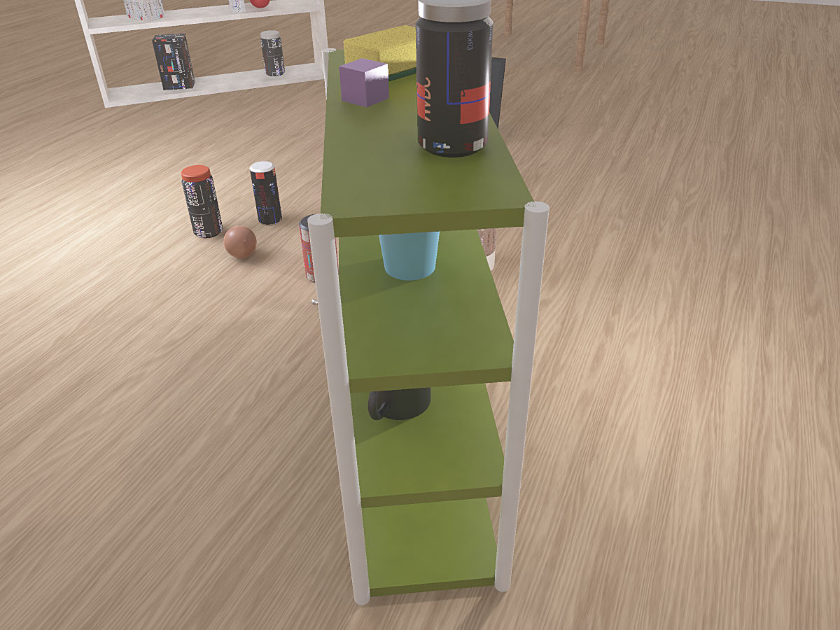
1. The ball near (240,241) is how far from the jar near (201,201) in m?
0.145 meters
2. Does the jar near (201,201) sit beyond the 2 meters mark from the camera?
no
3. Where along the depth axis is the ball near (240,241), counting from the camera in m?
1.396 meters
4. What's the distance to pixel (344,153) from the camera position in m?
0.621 meters
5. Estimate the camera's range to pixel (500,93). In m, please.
1.834 meters
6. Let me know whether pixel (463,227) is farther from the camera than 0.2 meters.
yes
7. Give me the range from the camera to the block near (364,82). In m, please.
0.705 meters
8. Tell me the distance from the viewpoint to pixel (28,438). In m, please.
1.027 meters
